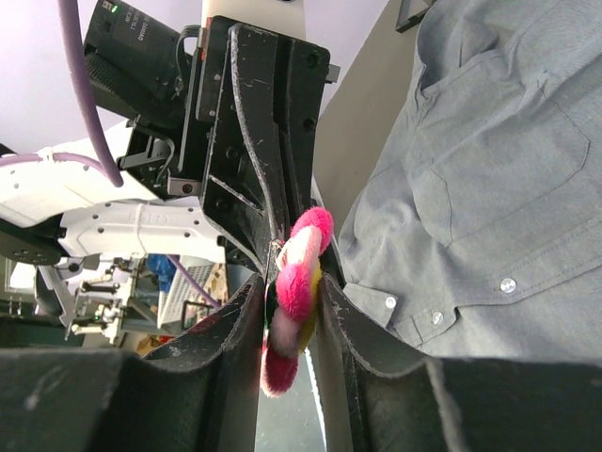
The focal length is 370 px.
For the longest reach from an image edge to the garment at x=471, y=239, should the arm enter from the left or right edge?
left

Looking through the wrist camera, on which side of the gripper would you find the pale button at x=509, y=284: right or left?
right

